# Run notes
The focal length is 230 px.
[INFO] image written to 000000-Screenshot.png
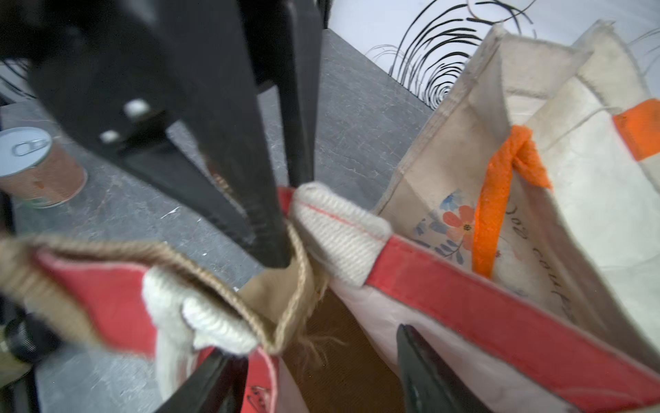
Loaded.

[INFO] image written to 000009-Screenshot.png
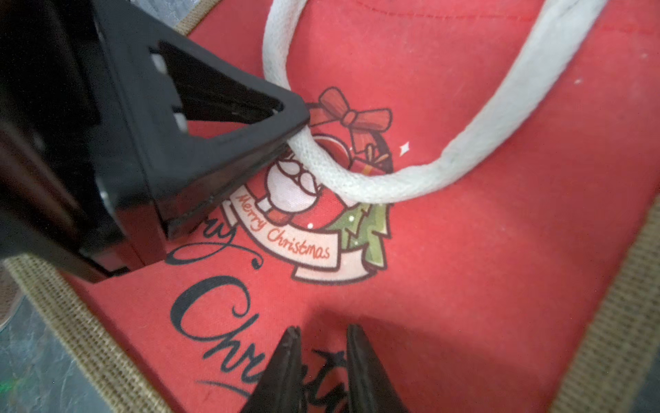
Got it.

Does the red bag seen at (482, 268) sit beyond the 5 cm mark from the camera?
yep
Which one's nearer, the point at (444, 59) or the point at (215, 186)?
point at (215, 186)
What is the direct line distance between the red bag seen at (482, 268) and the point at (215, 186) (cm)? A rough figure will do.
10
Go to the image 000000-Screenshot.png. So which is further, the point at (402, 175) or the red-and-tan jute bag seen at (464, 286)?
point at (402, 175)
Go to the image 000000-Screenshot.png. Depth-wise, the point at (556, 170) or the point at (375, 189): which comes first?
point at (556, 170)
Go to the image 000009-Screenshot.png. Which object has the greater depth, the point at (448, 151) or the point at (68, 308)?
point at (68, 308)
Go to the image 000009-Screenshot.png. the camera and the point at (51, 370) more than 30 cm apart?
nope
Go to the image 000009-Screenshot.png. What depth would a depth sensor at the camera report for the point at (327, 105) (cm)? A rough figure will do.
13
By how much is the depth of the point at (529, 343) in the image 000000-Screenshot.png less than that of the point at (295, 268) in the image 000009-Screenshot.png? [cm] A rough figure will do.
3
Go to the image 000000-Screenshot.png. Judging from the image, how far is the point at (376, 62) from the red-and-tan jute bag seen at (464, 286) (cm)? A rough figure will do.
68
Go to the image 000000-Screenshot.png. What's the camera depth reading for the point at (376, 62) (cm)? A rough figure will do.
63
